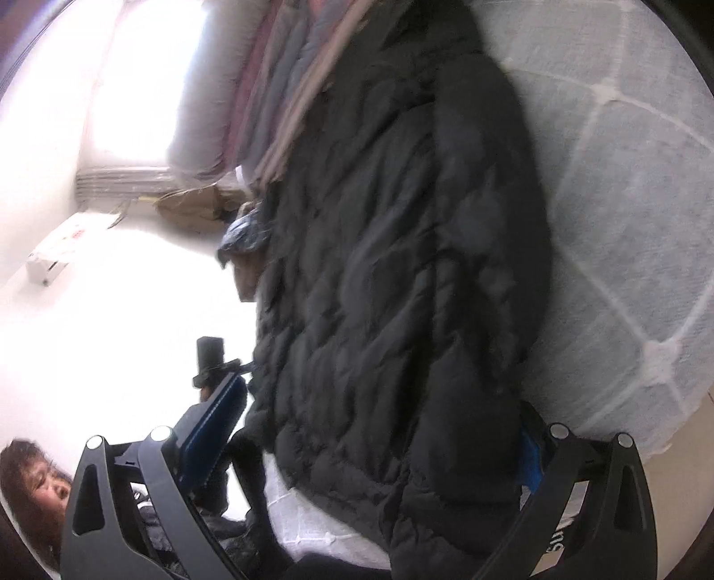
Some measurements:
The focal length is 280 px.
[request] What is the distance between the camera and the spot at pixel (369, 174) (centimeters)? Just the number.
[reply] 15.8
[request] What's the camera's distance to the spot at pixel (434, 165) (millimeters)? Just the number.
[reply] 108
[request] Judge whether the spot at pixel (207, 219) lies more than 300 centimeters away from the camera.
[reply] no
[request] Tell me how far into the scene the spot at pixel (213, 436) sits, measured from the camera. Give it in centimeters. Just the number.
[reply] 7.9
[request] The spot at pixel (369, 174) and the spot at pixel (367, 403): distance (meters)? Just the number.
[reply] 0.133
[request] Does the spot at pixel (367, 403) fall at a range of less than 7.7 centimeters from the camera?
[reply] no
